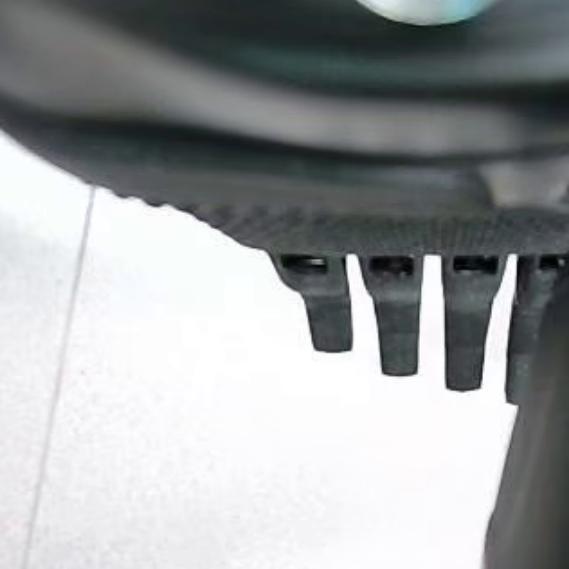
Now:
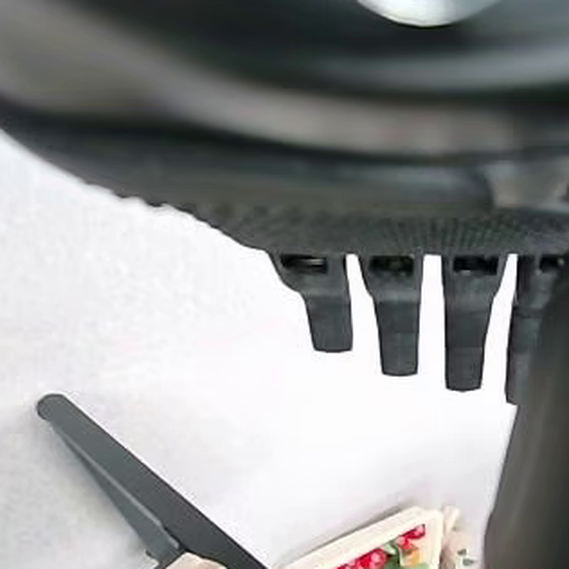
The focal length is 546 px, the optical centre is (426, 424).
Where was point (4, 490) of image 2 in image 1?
out of view
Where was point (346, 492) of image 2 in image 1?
out of view
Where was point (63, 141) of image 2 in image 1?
on the gripper
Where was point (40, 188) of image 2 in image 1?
[225, 413]
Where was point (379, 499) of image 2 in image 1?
out of view
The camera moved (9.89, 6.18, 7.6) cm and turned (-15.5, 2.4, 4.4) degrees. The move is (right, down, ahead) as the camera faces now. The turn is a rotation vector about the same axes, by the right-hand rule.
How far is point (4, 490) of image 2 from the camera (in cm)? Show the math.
In image 1: out of view, so can't triangulate
Estimated depth ≈ 59.0 cm
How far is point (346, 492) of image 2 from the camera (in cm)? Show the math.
In image 1: out of view, so can't triangulate
Estimated depth ≈ 105.1 cm
